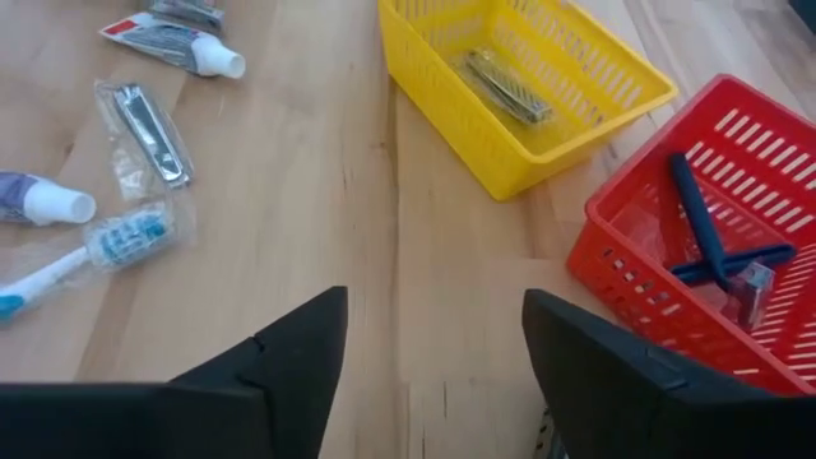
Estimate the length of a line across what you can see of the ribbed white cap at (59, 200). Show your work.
Real size ≈ 1.7 cm
Opposite edges: (59, 185), (59, 221)
Apparent size = 221 − 185 = 36 px
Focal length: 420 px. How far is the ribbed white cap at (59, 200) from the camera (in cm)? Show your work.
Depth = focal length × real size ÷ apparent size = 420 × 1.7 ÷ 36 = 19.8 cm
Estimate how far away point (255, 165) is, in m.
0.24
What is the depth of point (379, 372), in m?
0.19
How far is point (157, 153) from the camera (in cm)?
22.7
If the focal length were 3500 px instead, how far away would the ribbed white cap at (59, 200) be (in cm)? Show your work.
Depth = focal length × real size ÷ apparent size = 3500 × 1.7 ÷ 36 = 165.3 cm
